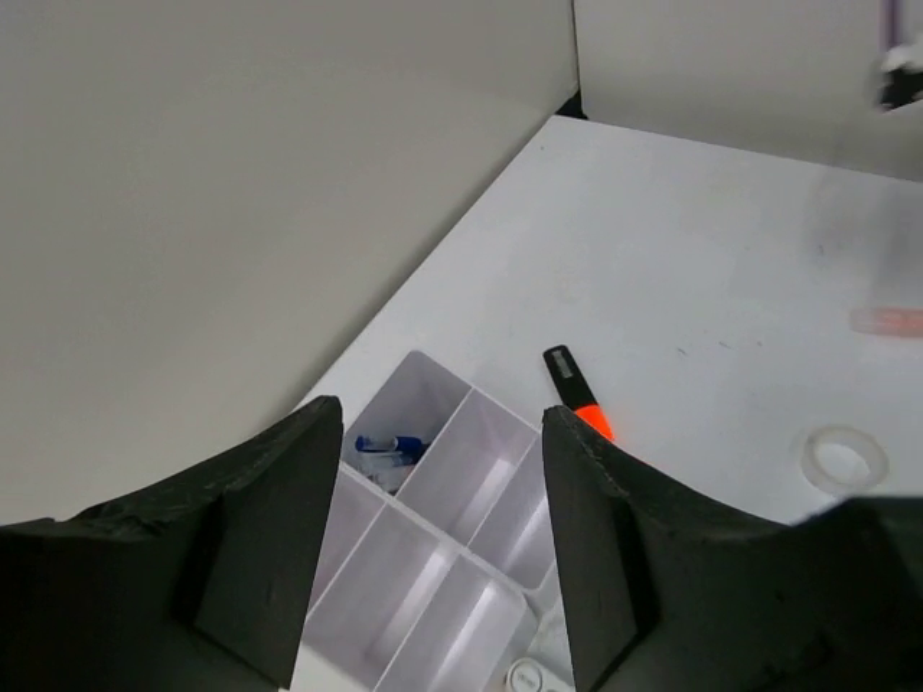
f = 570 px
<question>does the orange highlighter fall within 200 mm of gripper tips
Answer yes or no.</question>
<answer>no</answer>
